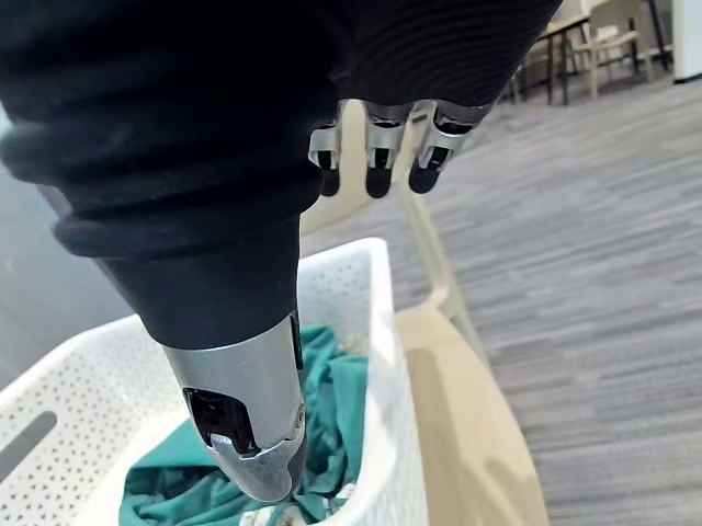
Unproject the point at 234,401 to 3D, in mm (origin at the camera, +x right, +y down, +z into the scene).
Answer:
(-23, 26, 69)

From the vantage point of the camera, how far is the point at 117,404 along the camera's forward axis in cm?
36.1

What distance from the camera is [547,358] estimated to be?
758 millimetres

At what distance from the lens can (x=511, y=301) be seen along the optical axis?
99.7 centimetres

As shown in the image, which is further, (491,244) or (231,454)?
(491,244)

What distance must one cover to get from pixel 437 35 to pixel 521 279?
3.777ft

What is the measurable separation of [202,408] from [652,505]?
69.0 centimetres

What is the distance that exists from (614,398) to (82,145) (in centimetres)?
83.2

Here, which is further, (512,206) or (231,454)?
(512,206)

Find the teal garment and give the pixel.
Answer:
[341,406]

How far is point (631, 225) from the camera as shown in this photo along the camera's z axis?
108.0 cm

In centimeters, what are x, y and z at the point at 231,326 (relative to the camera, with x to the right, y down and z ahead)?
(-2.1, 0.9, 6.1)

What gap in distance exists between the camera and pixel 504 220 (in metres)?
1.508

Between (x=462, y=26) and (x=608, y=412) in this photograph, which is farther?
(x=608, y=412)

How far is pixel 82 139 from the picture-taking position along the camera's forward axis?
40 mm

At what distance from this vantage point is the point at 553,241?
118.8 centimetres

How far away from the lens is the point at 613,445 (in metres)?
0.554

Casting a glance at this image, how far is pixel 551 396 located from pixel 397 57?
2.595 ft
